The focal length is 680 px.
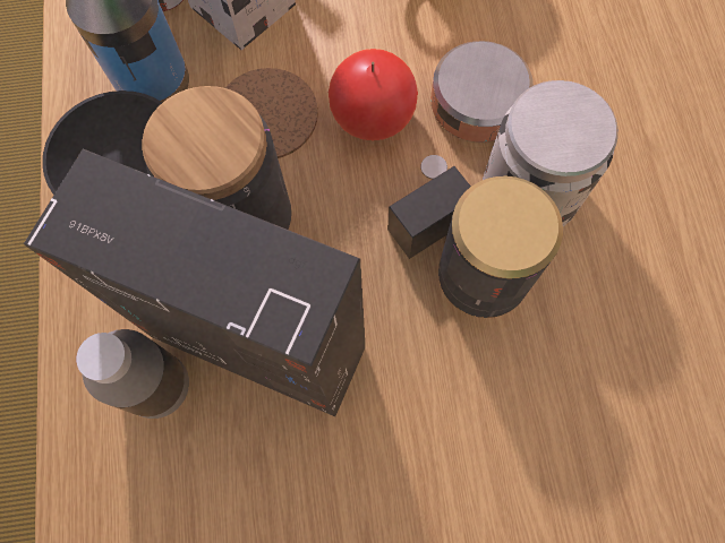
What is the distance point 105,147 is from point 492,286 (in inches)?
14.16

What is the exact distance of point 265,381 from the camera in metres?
0.488

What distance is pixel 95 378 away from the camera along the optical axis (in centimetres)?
41.7

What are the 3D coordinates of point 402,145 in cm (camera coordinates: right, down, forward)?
(3.5, -11.1, 59.3)

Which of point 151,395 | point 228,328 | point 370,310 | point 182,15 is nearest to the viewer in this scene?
point 228,328

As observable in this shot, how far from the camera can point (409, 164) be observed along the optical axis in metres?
0.587

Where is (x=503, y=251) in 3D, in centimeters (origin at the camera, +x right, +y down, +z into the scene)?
(9.2, -1.3, 44.3)

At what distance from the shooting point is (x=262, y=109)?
603 millimetres

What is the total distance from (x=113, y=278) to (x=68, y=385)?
0.781 ft

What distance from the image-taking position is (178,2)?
2.094ft

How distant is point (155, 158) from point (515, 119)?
0.813 feet

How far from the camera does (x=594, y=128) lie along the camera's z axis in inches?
18.63

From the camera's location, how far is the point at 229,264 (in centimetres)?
33.7

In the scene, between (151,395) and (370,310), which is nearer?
(151,395)

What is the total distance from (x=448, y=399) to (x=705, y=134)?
1.077 ft

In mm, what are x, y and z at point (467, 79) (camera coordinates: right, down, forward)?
(89, -162, 573)

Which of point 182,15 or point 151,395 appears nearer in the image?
point 151,395

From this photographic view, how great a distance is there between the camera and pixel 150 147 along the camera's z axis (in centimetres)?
44.4

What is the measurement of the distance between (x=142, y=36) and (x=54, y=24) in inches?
7.00

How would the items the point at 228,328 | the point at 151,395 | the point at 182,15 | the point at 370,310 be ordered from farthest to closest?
the point at 182,15 → the point at 370,310 → the point at 151,395 → the point at 228,328

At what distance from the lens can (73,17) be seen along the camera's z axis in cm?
50.6

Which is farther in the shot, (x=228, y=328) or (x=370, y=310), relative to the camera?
(x=370, y=310)

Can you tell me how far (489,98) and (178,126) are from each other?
0.858 ft
